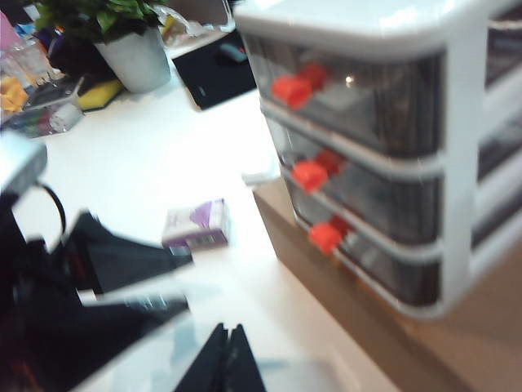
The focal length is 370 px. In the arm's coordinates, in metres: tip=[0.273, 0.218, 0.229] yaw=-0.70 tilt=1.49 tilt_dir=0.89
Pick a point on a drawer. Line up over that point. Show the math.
Drawer: at (381, 105)
Where the gripper would land: below the image
Gap right in the image ~ 0.058 m
Gap up in the image ~ 0.086 m
Image right, in the arm's axes = (cos(yaw), sin(yaw)) = (cos(-0.70), sin(-0.70)) = (0.765, -0.644)
Image up, in the arm's axes = (-sin(yaw), cos(yaw)) = (0.644, 0.765)
Move = gap right * image right + gap up * image up = 0.058 * (0.765, -0.644) + 0.086 * (0.644, 0.765) = (0.100, 0.028) m
Goal = tip + move = (0.273, 0.218) + (0.100, 0.028) = (0.373, 0.246) m
Distance to move = sqrt(0.100**2 + 0.028**2) = 0.104 m
Lined up already (within 0.02 m)? 0.104 >= 0.02, so no
